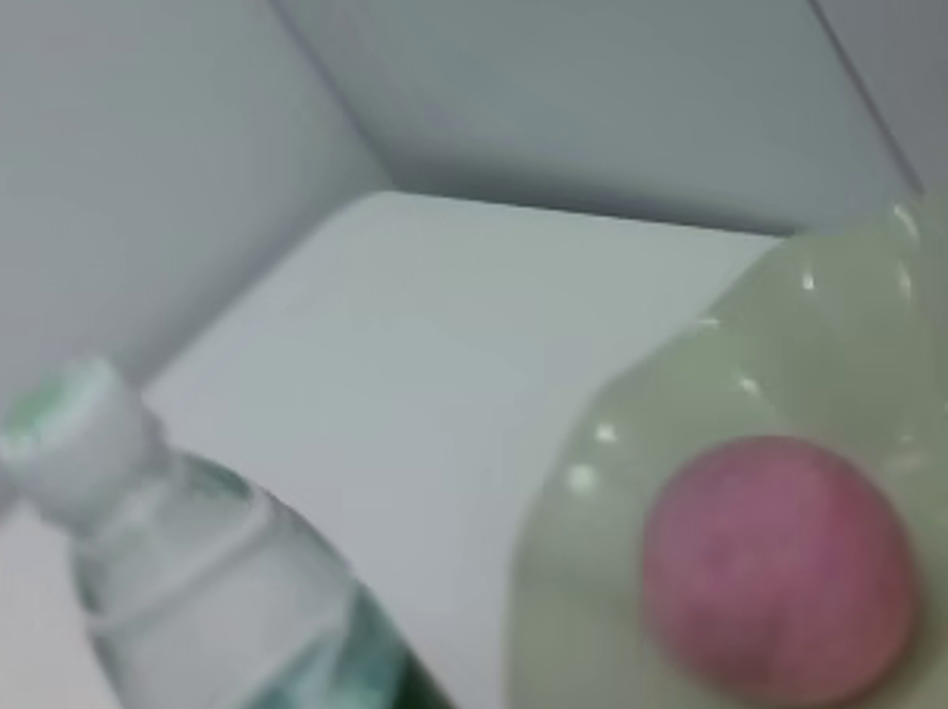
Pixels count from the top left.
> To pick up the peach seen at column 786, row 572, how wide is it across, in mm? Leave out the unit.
67
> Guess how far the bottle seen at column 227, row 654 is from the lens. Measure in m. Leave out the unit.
0.414
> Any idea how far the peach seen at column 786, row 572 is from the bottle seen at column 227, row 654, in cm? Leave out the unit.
13.0
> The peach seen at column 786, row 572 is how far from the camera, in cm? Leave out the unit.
44.3
